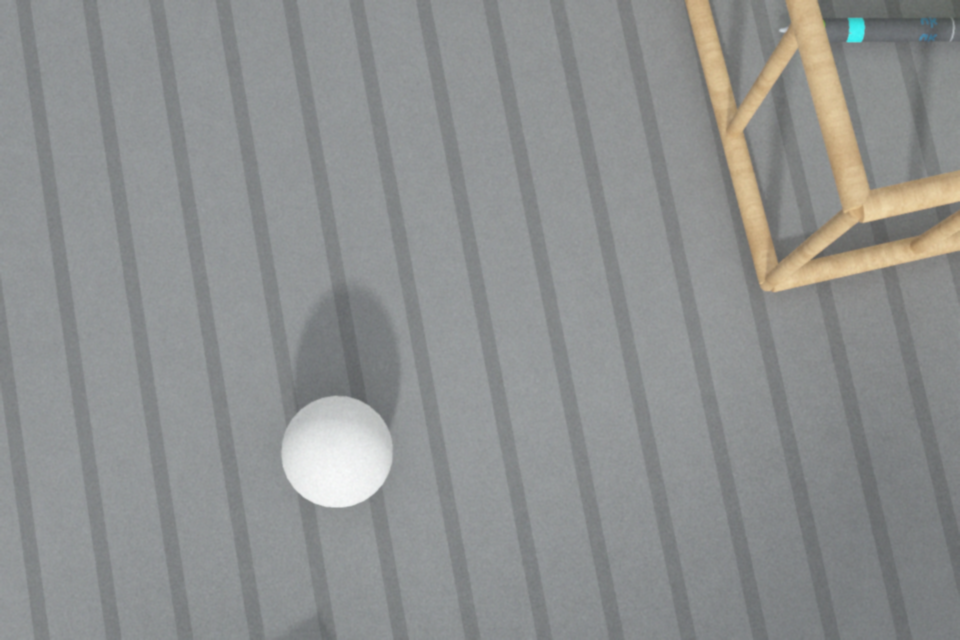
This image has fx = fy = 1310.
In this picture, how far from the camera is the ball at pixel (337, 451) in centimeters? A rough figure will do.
roughly 40cm
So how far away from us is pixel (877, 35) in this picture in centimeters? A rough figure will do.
roughly 44cm
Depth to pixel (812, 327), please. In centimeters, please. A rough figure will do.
roughly 44cm
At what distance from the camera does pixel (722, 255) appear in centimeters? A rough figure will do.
roughly 44cm
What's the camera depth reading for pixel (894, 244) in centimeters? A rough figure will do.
roughly 43cm
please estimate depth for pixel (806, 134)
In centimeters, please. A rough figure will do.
roughly 45cm
